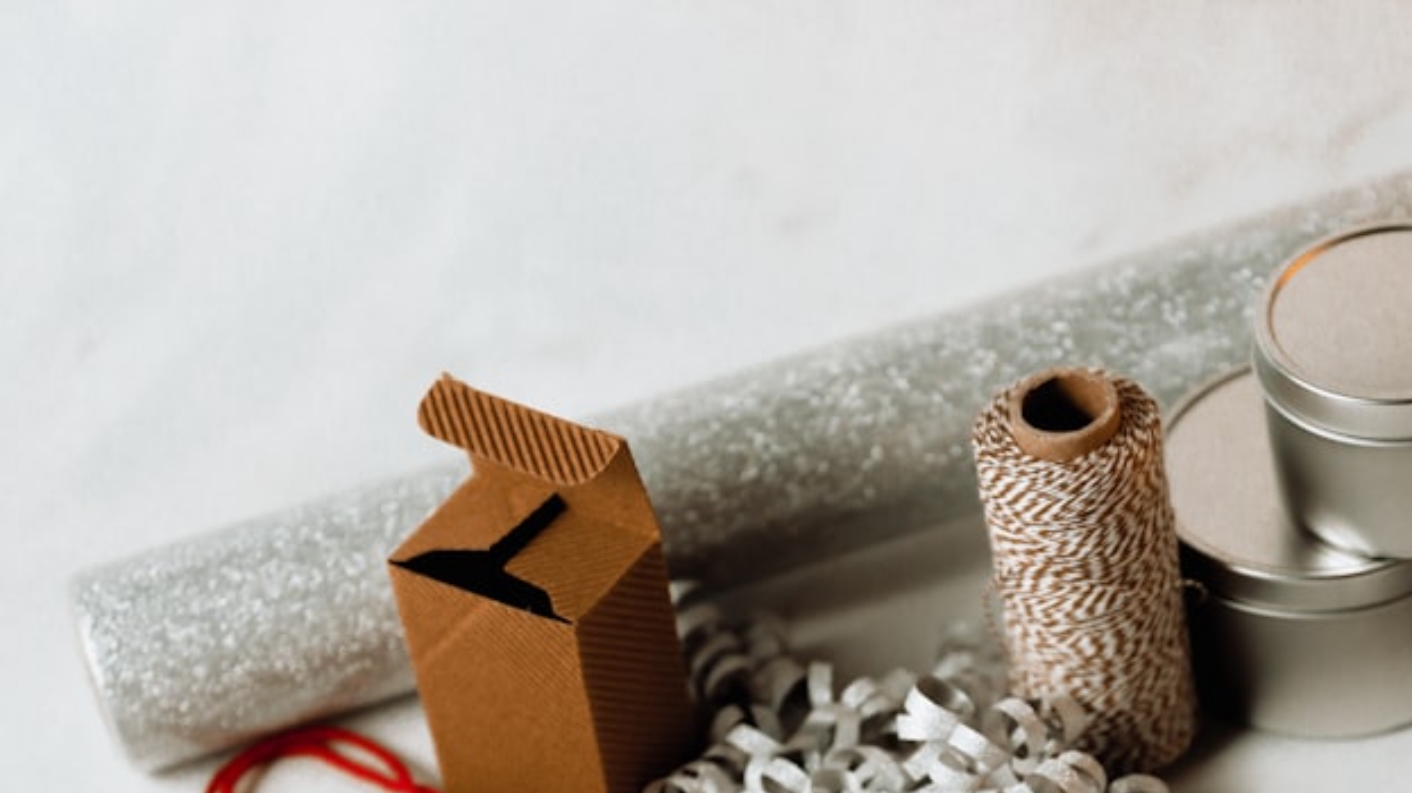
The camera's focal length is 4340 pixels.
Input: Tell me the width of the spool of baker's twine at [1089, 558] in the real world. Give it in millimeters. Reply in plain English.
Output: The breadth of the spool of baker's twine at [1089, 558] is about 44 mm.
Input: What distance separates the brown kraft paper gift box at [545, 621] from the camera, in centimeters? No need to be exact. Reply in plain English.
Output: The estimated depth of the brown kraft paper gift box at [545, 621] from the camera is 102 cm.
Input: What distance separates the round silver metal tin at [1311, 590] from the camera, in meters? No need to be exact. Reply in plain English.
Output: The distance between the lens and the round silver metal tin at [1311, 590] is 1.05 m.
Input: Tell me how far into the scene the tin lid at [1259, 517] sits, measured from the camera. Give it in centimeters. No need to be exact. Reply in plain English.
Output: The tin lid at [1259, 517] sits 107 cm from the camera.
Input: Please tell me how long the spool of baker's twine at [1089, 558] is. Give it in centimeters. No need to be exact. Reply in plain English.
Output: The physical length of the spool of baker's twine at [1089, 558] comes to roughly 10 cm.
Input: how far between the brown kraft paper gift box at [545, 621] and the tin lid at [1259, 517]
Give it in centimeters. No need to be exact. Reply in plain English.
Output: As the crow flies, the brown kraft paper gift box at [545, 621] to the tin lid at [1259, 517] is 18 cm.
